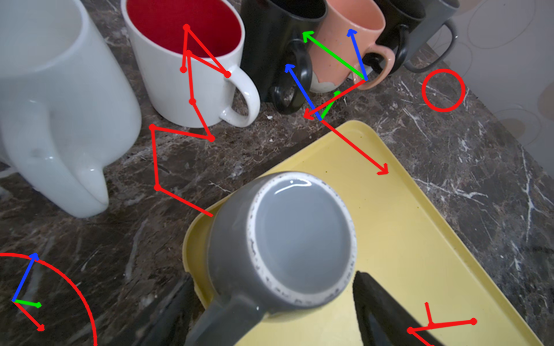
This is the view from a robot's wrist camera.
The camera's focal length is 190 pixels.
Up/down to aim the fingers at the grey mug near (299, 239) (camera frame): Up.
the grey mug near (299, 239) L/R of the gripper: Right.
